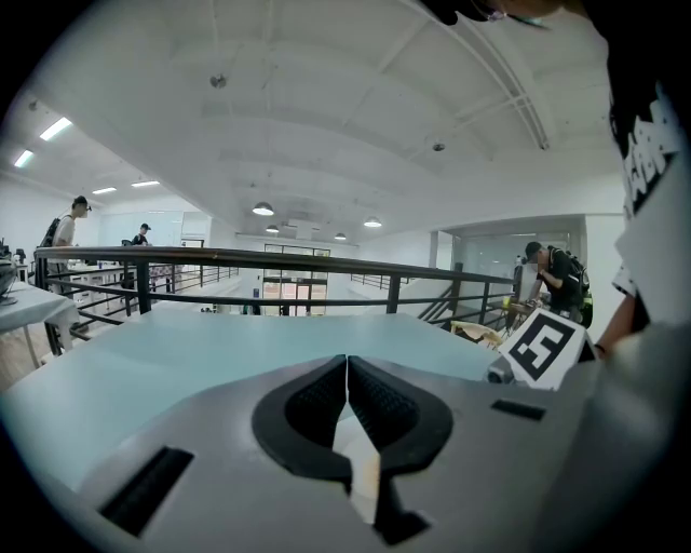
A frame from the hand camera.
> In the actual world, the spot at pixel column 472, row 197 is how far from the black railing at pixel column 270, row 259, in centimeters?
~444.3 cm
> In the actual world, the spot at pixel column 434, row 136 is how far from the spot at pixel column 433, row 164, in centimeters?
~92.6 cm
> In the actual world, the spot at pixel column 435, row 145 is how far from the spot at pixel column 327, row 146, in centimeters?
~218.7 cm
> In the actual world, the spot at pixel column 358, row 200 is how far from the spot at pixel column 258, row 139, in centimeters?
~339.6 cm
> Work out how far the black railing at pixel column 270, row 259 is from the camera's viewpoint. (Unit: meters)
Depth: 0.680 m.
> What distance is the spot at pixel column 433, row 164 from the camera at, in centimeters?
About 317.0 cm from the camera.
